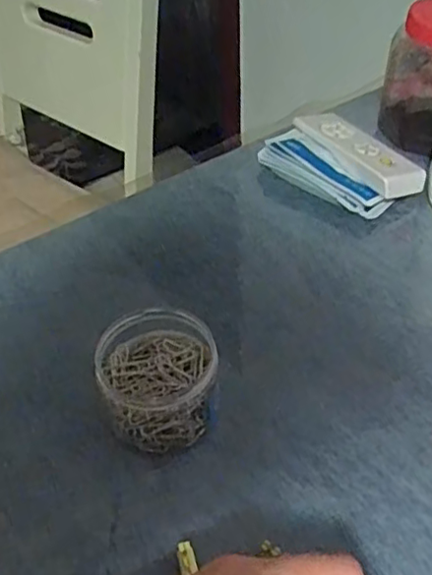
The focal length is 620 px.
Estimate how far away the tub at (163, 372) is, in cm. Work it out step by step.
Edges: (156, 308), (156, 454)
True size ≈ 8.6 cm
Size in the image = 454 − 308 = 146 px
Depth = focal length × true size / size in the image = 620 × 8.6 / 146 = 36.5 cm
